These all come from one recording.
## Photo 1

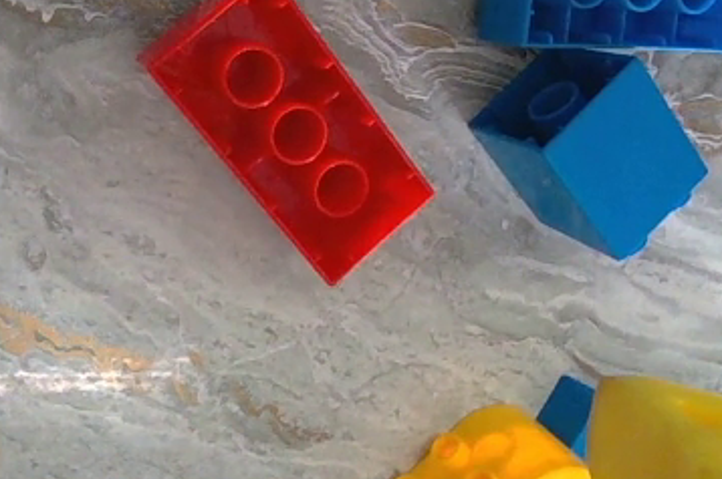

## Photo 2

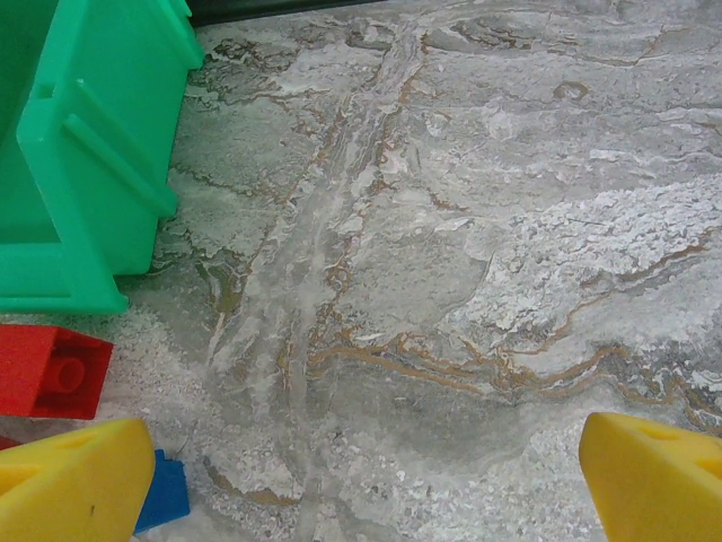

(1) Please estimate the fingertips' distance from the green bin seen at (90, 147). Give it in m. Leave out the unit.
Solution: 0.132
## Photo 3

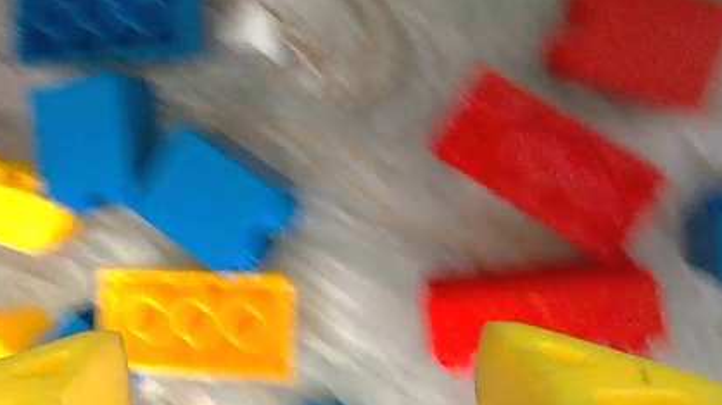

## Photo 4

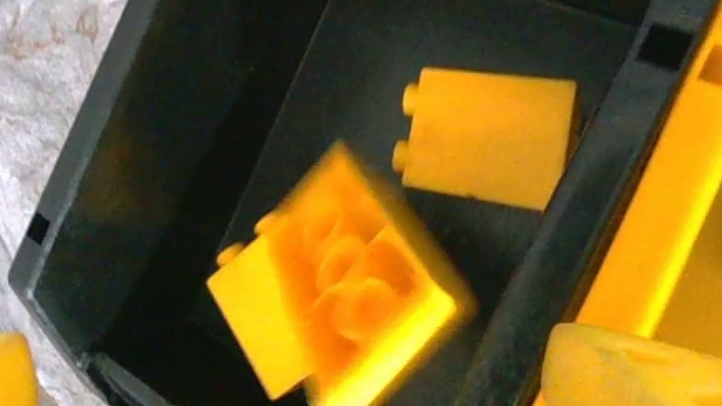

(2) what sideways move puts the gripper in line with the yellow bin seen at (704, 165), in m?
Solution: right 0.066
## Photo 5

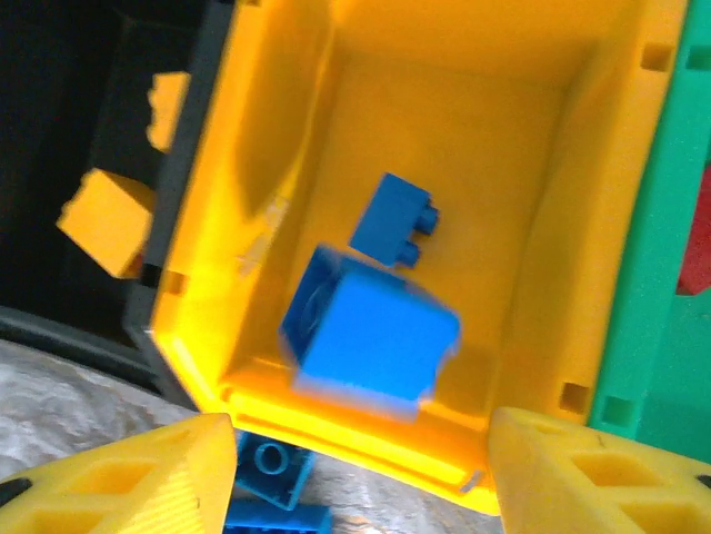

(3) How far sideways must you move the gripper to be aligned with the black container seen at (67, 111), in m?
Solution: left 0.138
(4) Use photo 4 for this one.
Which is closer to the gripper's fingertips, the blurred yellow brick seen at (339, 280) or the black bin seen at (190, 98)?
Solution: blurred yellow brick
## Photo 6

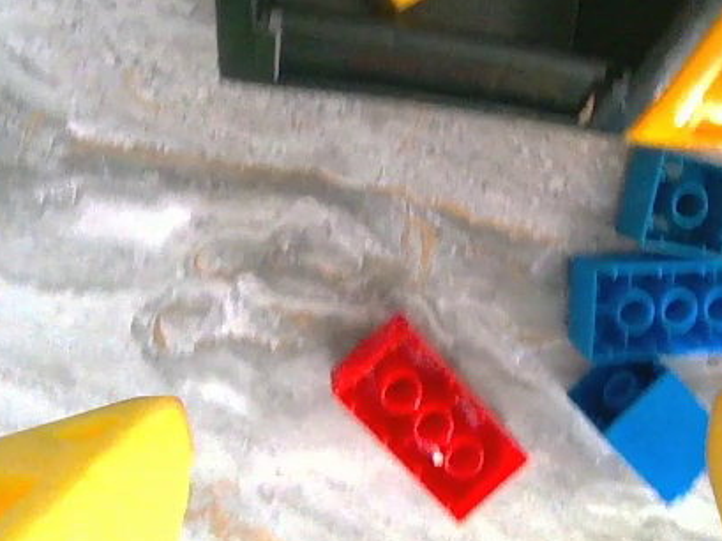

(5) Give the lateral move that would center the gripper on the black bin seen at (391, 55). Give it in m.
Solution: left 0.015
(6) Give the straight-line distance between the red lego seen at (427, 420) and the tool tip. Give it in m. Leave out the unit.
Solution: 0.139
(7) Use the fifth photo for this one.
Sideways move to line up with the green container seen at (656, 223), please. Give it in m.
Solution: right 0.072
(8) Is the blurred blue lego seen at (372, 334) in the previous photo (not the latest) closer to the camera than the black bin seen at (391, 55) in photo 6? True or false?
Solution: true
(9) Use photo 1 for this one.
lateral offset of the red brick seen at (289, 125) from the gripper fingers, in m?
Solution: right 0.001
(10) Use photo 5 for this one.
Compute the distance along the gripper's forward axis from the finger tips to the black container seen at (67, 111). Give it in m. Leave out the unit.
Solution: 0.147
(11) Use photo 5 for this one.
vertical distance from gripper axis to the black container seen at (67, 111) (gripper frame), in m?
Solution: up 0.052
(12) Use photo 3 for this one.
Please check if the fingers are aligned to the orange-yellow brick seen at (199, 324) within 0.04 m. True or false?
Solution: false
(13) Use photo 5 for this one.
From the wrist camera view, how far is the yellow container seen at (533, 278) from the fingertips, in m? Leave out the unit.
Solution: 0.101
